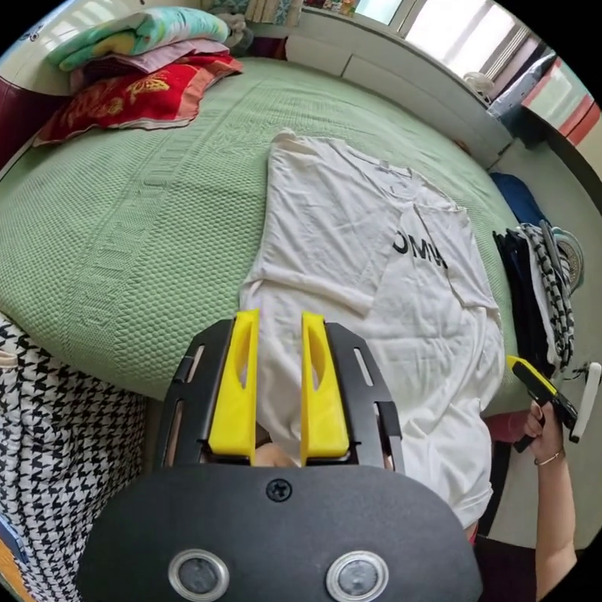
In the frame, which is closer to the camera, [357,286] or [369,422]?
[369,422]

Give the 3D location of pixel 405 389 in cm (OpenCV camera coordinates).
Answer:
(15.3, 12.2, 27.6)

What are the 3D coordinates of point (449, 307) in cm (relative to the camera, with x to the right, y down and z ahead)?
(27.2, 0.4, 34.8)

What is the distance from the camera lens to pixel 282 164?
0.31 meters

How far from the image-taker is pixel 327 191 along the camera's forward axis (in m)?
0.33

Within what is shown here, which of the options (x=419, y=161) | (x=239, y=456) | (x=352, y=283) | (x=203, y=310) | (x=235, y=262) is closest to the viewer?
(x=239, y=456)

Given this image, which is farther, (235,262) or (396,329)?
(396,329)

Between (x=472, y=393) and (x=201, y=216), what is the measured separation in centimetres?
53.4

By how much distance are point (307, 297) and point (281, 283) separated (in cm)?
3.6

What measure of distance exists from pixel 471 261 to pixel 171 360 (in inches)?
24.59

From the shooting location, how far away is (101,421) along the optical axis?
268 mm

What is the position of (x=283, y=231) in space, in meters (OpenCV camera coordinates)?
(-0.022, -0.092, 0.279)

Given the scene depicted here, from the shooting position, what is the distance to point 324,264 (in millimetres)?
290

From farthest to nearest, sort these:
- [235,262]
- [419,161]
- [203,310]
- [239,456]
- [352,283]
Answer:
[419,161] → [352,283] → [235,262] → [203,310] → [239,456]

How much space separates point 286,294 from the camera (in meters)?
0.26

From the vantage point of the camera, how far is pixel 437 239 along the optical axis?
40.6 centimetres

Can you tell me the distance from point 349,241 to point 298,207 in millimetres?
88

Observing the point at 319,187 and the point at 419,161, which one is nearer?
the point at 319,187

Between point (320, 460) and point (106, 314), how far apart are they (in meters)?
0.26

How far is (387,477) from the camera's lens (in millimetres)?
45

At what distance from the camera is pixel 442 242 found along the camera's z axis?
1.347 feet

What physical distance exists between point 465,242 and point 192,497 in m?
0.64

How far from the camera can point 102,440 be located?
0.26m
